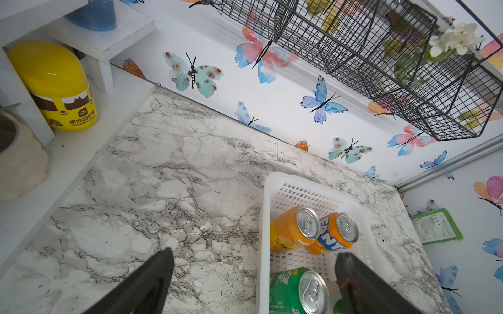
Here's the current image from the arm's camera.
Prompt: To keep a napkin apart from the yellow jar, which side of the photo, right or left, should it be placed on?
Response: right

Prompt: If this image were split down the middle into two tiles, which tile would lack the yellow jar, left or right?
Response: right

